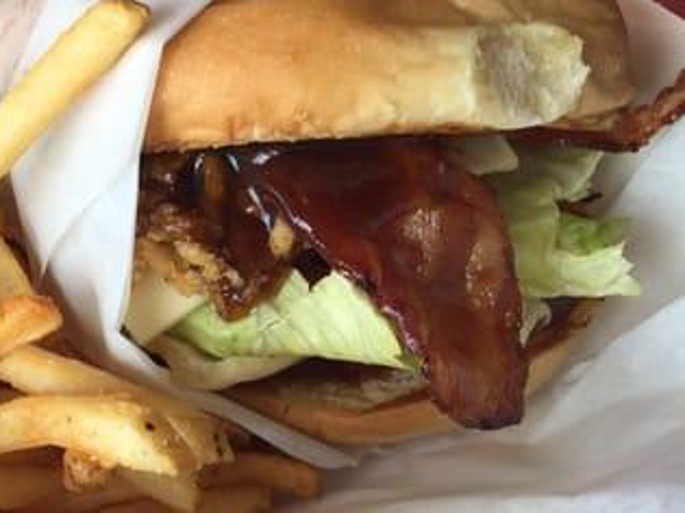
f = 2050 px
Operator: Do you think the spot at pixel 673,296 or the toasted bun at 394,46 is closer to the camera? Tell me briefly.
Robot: The toasted bun at 394,46 sits closer.
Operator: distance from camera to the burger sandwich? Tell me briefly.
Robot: That's 39.1cm.
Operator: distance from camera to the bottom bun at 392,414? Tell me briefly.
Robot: 41.7cm, roughly.
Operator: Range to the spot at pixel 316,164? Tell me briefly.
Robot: Roughly 39.4cm from the viewpoint.
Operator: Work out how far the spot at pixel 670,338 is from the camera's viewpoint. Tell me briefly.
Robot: Its depth is about 42.0cm.
